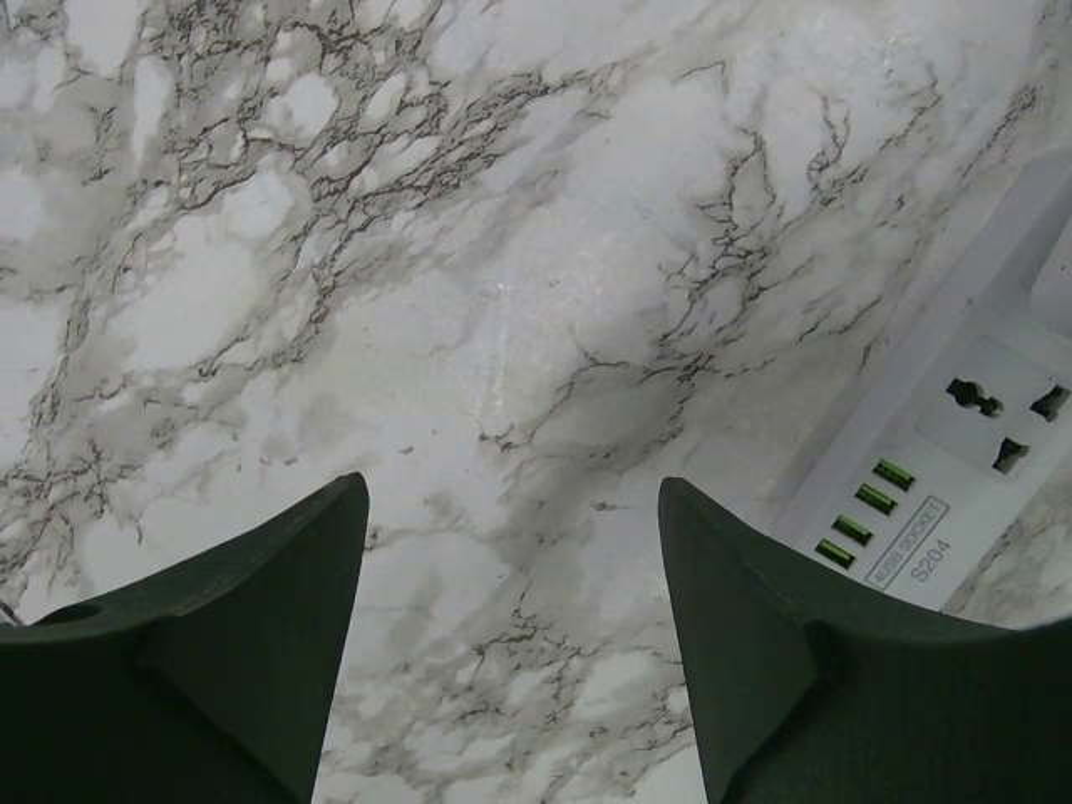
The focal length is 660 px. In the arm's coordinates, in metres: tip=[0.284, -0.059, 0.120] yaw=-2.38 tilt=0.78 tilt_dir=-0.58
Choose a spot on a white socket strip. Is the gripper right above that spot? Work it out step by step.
White socket strip: at (958, 431)
Going straight down, the gripper lands at: (586, 426)
Error right in the picture ≈ 0.119 m
Error up in the picture ≈ 0.006 m
Picture right, in the arm's axes = (cos(yaw), sin(yaw)) = (cos(-2.38), sin(-2.38)) = (-0.724, -0.690)
Picture up, in the arm's axes = (-sin(yaw), cos(yaw)) = (0.690, -0.724)
Move = error right · picture right + error up · picture up = 0.119 · (-0.724, -0.690) + 0.006 · (0.690, -0.724) = (-0.082, -0.086) m
Goal = tip + move = (0.284, -0.059) + (-0.082, -0.086) = (0.202, -0.145) m
Length of the move = √((-0.082)² + (-0.086)²) = 0.119 m
Lined up (within 0.02 m)? 0.119 ≥ 0.02, so no
